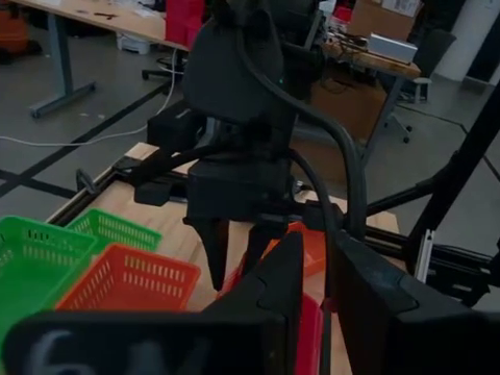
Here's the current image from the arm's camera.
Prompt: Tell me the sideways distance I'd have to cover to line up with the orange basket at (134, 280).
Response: For the orange basket at (134, 280): 20 centimetres to the left.

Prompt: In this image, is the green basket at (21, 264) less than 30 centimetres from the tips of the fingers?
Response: nope

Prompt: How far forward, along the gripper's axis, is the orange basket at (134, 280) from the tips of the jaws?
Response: 25 centimetres or so.

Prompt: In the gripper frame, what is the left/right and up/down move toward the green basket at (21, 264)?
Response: The alignment correction needed for the green basket at (21, 264) in the gripper's frame is 33 centimetres to the left and 16 centimetres down.

